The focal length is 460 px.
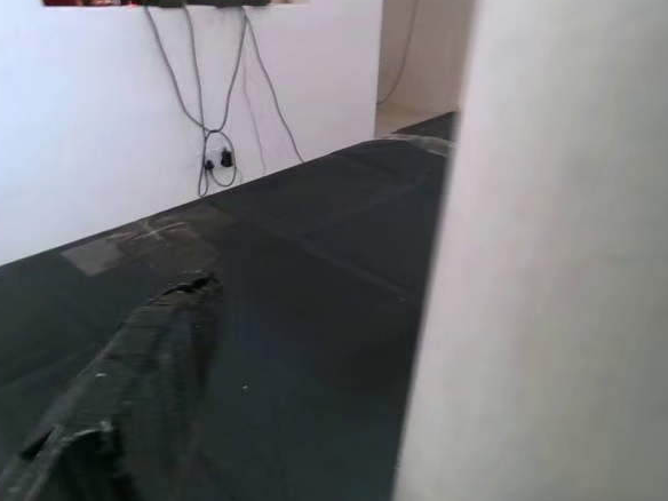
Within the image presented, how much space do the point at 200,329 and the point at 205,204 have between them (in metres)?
0.44

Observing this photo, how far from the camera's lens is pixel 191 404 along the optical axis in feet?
0.25

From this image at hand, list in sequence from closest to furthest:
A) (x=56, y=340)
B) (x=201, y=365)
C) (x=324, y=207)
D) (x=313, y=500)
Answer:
(x=201, y=365), (x=313, y=500), (x=56, y=340), (x=324, y=207)

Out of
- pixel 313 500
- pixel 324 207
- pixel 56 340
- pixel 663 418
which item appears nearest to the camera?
pixel 663 418

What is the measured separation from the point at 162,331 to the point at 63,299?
0.33 m

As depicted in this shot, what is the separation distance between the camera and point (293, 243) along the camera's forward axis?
44.6 centimetres

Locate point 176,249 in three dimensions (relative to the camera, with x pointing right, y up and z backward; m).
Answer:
(-0.144, 0.001, -0.422)

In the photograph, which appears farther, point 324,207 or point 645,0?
point 324,207

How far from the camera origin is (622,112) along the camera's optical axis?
0.05m

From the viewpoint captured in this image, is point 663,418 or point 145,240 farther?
point 145,240

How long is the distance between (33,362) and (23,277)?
0.11 metres

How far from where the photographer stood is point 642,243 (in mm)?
48

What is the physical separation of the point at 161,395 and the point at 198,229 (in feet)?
1.32

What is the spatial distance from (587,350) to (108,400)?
0.200 ft

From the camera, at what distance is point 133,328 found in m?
0.08

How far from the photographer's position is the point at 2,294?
35.4 centimetres

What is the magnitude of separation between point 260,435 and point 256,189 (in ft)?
1.15

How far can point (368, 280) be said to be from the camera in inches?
15.50

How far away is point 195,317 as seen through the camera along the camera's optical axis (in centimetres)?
8.5

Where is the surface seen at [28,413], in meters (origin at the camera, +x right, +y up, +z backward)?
(-0.175, -0.093, -0.264)

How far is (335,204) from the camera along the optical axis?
1.752ft

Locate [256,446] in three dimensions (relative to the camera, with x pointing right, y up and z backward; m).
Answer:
(-0.041, -0.103, -0.244)
